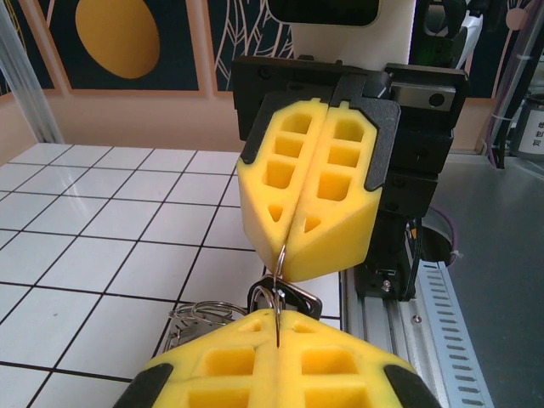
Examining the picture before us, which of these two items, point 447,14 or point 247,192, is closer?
point 247,192

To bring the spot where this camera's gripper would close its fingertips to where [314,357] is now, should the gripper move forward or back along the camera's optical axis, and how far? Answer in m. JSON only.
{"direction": "back", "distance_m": 0.021}

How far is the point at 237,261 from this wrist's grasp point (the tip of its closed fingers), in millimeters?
379

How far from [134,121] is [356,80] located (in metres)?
0.76

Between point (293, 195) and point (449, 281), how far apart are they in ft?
1.31

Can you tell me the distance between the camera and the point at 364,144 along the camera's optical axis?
0.383 ft

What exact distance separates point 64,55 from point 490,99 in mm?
891

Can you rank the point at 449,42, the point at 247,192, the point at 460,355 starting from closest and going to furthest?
the point at 247,192
the point at 449,42
the point at 460,355

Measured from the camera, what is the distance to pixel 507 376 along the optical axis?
1.089 ft

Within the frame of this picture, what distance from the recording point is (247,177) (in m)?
0.12

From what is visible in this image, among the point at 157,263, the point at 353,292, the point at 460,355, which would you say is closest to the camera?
the point at 460,355

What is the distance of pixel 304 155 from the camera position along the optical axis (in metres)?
0.12

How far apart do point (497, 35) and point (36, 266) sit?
83.9cm

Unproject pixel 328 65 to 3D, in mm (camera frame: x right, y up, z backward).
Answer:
(25, 60, -143)

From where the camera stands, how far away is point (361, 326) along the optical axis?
1.259 ft

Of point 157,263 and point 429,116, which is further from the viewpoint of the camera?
point 157,263

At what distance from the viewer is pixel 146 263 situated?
467mm

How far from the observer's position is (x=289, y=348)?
0.07 m

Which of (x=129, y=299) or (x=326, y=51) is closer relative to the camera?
(x=326, y=51)

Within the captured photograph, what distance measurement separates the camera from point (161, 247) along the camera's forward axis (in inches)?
19.41

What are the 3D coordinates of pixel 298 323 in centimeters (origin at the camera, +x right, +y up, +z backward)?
(0.7, -2.9, -8.2)

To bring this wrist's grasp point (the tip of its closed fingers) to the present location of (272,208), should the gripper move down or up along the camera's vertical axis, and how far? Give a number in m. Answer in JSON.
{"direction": "up", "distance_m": 0.033}

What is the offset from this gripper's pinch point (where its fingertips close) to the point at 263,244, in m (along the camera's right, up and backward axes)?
(-0.004, 0.022, -0.017)

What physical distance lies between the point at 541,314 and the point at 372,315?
0.639 feet

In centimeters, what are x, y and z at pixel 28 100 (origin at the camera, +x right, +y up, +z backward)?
(-56.4, 24.5, -77.5)

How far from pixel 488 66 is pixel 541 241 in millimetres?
342

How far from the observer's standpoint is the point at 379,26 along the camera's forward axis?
130mm
